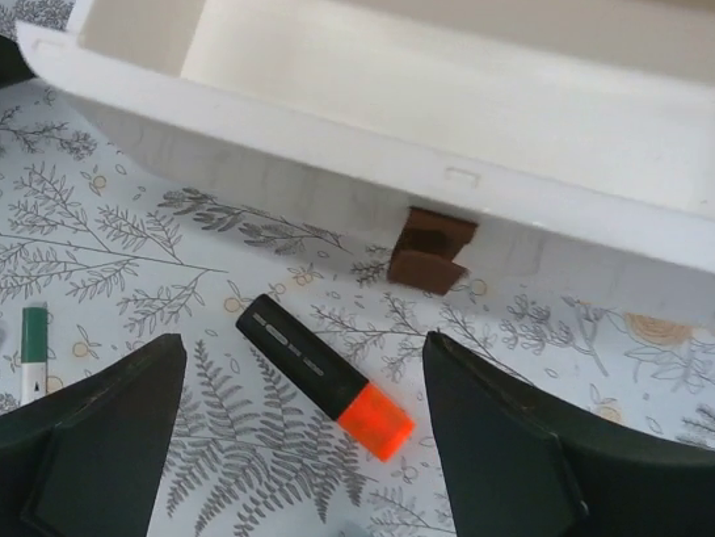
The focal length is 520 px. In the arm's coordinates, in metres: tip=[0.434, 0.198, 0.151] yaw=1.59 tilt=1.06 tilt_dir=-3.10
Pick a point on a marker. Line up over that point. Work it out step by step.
Marker: at (319, 373)
Spot straight below the gripper: (316, 358)
Error right in the picture: about 0.001 m
Error up in the picture: about -0.007 m
Picture right, in the arm's axes = (cos(yaw), sin(yaw)) = (cos(1.59), sin(1.59)) = (-0.019, 1.000)
Picture up, in the arm's axes = (-sin(yaw), cos(yaw)) = (-1.000, -0.019)
Move = error right * picture right + error up * picture up = 0.001 * (-0.019, 1.000) + (-0.007) * (-1.000, -0.019) = (0.007, 0.001) m
Goal = tip + move = (0.434, 0.198) + (0.007, 0.001) = (0.441, 0.199) m
Length of the move = sqrt(0.007^2 + 0.001^2) = 0.007 m
Lined up before moving (within 0.02 m)? 0.007 < 0.02, so yes
